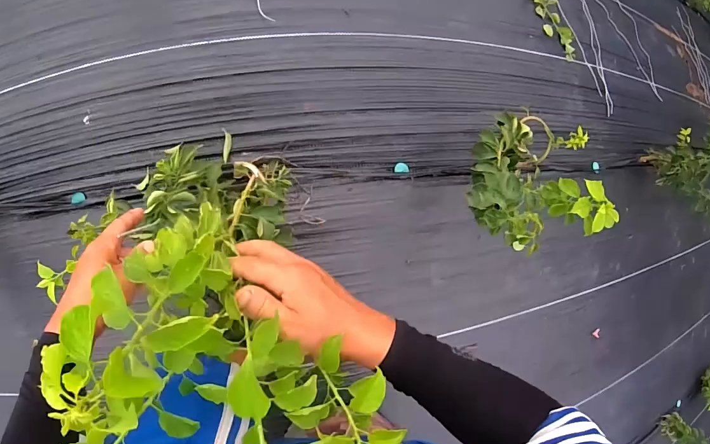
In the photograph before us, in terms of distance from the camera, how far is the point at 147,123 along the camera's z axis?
580 millimetres

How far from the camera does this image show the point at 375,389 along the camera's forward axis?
0.834ft

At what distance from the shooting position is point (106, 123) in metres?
0.557

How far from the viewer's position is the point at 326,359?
0.930ft

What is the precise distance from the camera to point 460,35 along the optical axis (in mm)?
793

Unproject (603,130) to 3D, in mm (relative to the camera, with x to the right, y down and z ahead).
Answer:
(669, -252, 868)

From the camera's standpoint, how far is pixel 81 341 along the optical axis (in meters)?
0.121

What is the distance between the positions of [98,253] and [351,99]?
1.716 feet

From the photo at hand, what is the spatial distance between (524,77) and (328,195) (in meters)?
0.547

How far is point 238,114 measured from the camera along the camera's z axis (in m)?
0.627

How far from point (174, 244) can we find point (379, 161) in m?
0.530

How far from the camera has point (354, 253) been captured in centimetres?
70.5

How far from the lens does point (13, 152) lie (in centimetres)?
51.2

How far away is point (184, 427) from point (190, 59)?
604 millimetres

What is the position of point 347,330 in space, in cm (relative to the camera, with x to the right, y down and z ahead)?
(-0.5, 8.6, 30.5)

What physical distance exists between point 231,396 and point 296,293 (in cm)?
12.6

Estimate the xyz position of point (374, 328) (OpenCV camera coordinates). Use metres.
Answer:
(0.017, 0.087, 0.313)
